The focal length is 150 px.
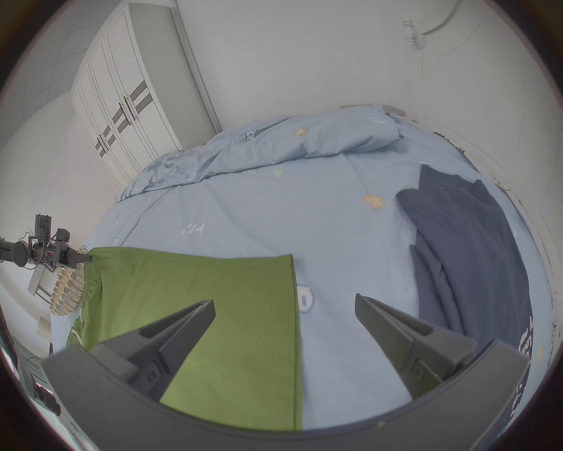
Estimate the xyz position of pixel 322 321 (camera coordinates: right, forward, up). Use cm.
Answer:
(4.0, 12.9, -9.2)

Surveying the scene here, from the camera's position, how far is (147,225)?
0.346 metres

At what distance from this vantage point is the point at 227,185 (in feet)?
1.216

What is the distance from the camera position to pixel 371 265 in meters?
0.153

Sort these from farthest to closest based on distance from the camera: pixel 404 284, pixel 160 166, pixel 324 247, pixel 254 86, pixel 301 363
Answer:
pixel 254 86, pixel 160 166, pixel 324 247, pixel 404 284, pixel 301 363

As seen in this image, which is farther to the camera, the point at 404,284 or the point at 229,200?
the point at 229,200

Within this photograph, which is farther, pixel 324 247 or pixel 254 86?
pixel 254 86

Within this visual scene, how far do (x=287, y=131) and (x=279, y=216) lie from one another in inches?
11.58

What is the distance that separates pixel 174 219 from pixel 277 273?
0.991 feet

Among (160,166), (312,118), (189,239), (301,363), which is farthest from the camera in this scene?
(160,166)

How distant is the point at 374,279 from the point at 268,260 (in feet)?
0.411

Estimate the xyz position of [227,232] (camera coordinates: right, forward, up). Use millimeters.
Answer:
(-90, 247, -11)

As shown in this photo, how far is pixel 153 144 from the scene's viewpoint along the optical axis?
3.171ft

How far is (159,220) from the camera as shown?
1.121ft

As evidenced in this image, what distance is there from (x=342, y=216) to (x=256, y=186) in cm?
20.1

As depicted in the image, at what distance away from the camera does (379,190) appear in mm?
232

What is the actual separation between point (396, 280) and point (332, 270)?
0.072 m

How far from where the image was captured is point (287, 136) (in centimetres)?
38.0

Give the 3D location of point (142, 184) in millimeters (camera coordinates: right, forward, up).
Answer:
(-707, 596, 212)

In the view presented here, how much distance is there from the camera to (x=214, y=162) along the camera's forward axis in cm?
43.3

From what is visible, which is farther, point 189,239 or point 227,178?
point 227,178

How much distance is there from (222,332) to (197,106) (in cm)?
165.4

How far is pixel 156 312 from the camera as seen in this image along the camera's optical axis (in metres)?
0.160
